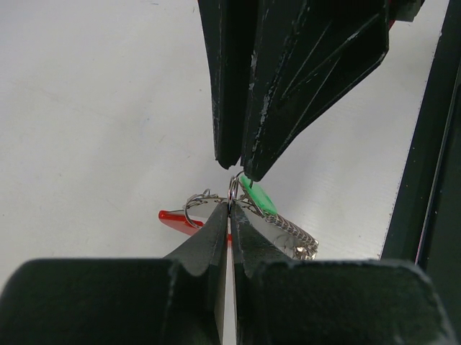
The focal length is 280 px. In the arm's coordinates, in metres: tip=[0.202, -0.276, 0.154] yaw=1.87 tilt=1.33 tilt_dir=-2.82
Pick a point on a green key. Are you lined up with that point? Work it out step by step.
Green key: pixel (261, 199)
Spot straight below the gripper: (242, 256)
Gap right in the image ≈ 0.017 m
Gap up in the image ≈ 0.015 m
Image right, in the arm's axes = (cos(yaw), sin(yaw)) = (cos(1.87), sin(1.87)) = (-0.295, 0.956)
Image up, in the arm's axes = (-sin(yaw), cos(yaw)) = (-0.956, -0.295)
Move = gap right · image right + gap up · image up = 0.017 · (-0.295, 0.956) + 0.015 · (-0.956, -0.295) = (-0.019, 0.012) m
New position = tip + move = (0.202, -0.276) + (-0.019, 0.012) = (0.183, -0.264) m
Length of the move = √((-0.019)² + 0.012²) = 0.022 m
Lined up (within 0.02 m)? 0.022 ≥ 0.02, so no
